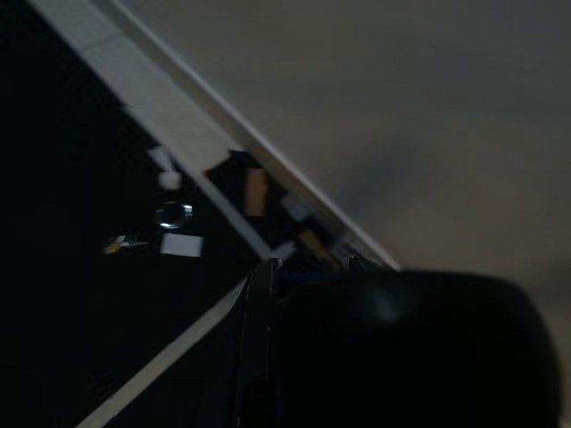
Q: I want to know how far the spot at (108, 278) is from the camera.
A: The distance between the lens and the spot at (108, 278) is 72.7 centimeters.
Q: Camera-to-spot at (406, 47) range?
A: The spot at (406, 47) has a depth from the camera of 47.4 centimeters.
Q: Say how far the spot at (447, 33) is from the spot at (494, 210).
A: The Euclidean distance from the spot at (447, 33) to the spot at (494, 210) measures 25.8 centimeters.
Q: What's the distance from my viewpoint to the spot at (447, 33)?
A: The depth of the spot at (447, 33) is 42.8 centimeters.
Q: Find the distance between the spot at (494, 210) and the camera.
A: From the lens, the spot at (494, 210) is about 53.1 centimeters away.
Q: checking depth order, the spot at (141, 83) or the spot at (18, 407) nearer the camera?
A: Comparing the spot at (141, 83) and the spot at (18, 407), the smaller distance from the camera belongs to the spot at (18, 407).
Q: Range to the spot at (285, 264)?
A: The spot at (285, 264) lies at roughly 81.7 centimeters from the camera.
